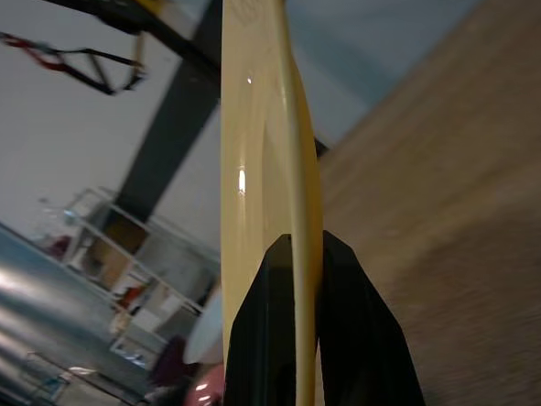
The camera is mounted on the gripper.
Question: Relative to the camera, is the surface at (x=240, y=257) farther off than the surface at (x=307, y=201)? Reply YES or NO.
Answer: YES

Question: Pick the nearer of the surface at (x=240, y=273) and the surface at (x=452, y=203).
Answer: the surface at (x=240, y=273)

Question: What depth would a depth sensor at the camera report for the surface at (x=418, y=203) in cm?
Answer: 34.2 centimeters

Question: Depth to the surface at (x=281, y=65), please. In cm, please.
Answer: 7.3 centimeters

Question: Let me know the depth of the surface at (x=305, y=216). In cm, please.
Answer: 6.9 centimeters

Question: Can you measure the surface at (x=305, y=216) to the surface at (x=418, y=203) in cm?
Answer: 30.1 centimeters

